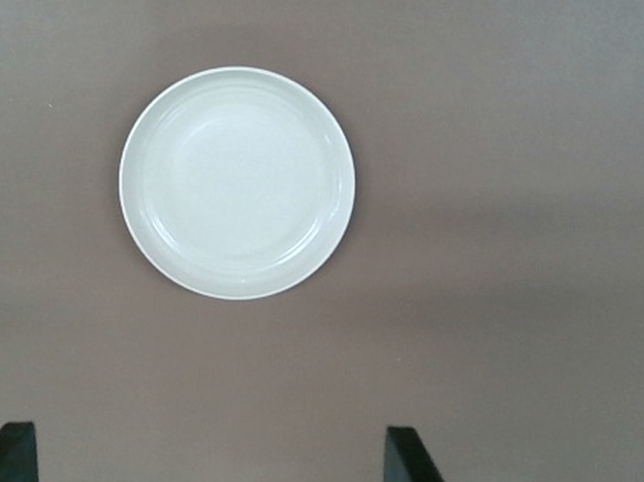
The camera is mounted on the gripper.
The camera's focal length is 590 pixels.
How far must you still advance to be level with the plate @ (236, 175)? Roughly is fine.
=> 36 centimetres
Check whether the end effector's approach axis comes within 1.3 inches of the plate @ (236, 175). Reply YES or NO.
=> NO
